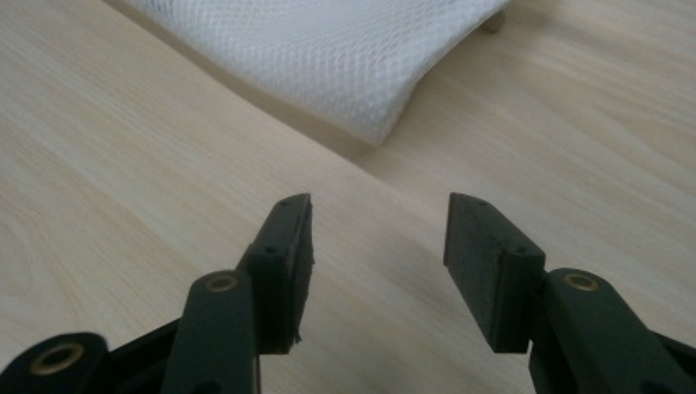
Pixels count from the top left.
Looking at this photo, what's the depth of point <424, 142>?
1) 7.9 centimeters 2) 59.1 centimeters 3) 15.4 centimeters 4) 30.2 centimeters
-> 3
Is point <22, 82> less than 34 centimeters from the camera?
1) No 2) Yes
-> 2
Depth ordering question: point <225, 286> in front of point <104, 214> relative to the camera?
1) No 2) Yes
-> 2
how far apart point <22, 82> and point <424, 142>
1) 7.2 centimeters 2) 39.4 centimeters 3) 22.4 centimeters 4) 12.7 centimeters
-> 3
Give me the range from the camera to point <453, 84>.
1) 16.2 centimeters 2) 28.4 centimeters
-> 1
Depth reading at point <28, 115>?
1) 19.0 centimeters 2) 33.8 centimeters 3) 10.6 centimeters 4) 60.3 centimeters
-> 1
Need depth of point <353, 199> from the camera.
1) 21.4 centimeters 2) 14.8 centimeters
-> 2
